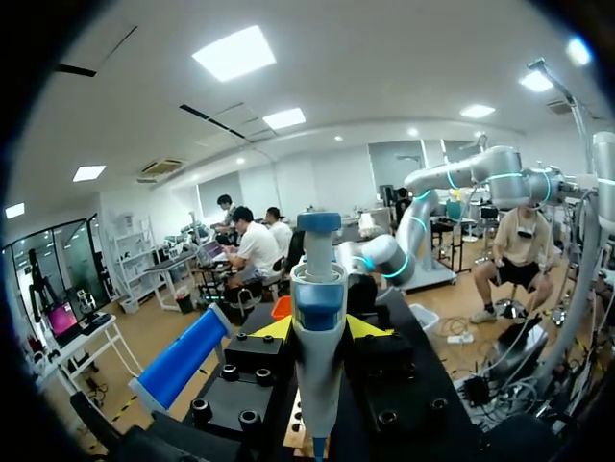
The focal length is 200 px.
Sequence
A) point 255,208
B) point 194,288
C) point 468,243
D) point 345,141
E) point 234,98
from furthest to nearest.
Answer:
point 255,208, point 345,141, point 468,243, point 194,288, point 234,98

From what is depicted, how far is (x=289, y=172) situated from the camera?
5.263 metres

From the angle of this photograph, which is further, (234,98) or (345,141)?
(345,141)

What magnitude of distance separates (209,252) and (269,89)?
2.093 metres

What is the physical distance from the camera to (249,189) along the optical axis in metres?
5.476

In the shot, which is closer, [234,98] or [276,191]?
[234,98]

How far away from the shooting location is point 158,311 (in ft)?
8.442

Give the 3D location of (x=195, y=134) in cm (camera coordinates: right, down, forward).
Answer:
(-187.5, -164.0, 240.9)

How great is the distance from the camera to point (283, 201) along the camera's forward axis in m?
5.434

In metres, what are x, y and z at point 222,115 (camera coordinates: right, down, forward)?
(-1.292, -1.697, 2.171)

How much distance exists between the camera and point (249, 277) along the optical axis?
2151 mm

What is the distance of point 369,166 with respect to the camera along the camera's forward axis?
5110 mm

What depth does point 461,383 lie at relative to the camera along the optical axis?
765 mm

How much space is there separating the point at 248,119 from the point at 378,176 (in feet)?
12.387

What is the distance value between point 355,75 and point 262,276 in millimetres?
2561

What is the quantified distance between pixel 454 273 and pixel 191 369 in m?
2.719

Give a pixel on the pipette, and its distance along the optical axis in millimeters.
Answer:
(317, 319), 83 millimeters

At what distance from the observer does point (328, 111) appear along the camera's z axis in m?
2.867
